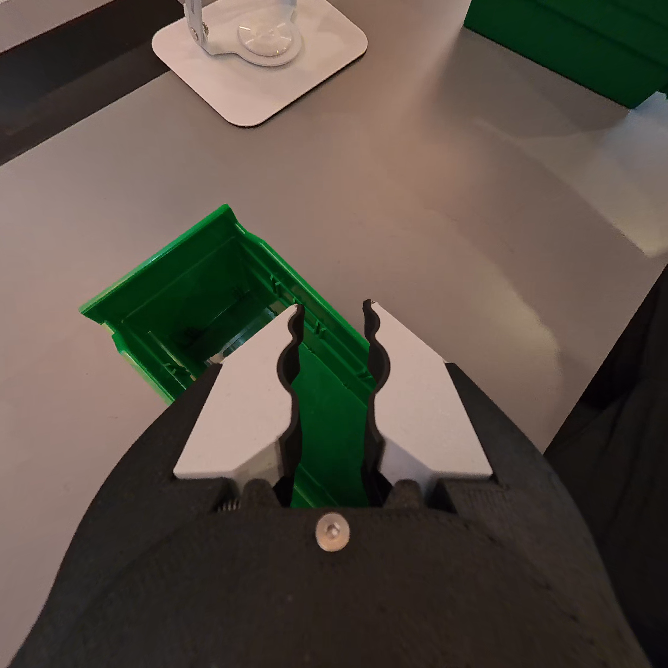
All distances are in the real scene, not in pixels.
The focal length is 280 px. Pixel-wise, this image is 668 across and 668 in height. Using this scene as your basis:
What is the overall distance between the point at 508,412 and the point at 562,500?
0.256 m

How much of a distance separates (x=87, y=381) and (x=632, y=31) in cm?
68.5

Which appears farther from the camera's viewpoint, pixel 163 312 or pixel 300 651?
pixel 163 312

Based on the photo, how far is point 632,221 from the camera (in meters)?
0.350

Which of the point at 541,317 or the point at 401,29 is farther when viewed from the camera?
the point at 401,29

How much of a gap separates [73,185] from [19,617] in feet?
1.182

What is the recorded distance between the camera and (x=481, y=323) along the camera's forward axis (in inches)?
11.66

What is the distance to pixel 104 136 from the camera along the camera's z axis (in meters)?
0.299

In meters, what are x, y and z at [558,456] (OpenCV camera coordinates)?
(0.231, 0.126, 0.290)

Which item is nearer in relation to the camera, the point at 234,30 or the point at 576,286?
the point at 576,286

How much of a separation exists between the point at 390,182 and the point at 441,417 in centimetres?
31.9

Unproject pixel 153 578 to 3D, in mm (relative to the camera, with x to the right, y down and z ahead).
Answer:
(-28, 38, 44)

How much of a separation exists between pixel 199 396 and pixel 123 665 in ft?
0.172

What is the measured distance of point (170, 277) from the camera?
0.610 ft

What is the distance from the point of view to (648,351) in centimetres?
34.0

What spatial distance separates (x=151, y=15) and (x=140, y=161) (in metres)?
0.209

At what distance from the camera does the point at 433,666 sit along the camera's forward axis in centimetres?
3.6

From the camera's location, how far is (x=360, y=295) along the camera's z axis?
289 millimetres

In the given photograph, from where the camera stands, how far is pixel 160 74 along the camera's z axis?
32.4cm

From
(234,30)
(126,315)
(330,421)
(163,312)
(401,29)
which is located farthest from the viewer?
(401,29)

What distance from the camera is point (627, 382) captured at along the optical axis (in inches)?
13.62

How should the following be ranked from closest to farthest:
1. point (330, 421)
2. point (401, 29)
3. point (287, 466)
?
point (287, 466) < point (330, 421) < point (401, 29)

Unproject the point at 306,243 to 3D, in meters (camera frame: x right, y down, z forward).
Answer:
(-0.028, -0.094, 0.296)
